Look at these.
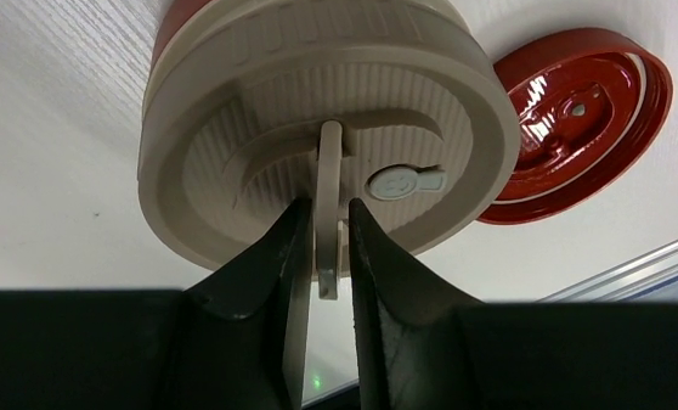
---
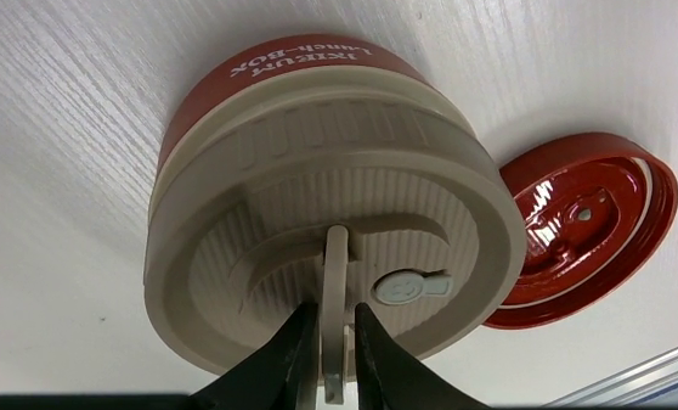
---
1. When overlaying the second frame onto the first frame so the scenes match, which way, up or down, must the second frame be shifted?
up
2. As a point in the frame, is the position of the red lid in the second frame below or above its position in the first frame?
below
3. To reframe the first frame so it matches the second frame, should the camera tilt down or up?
up
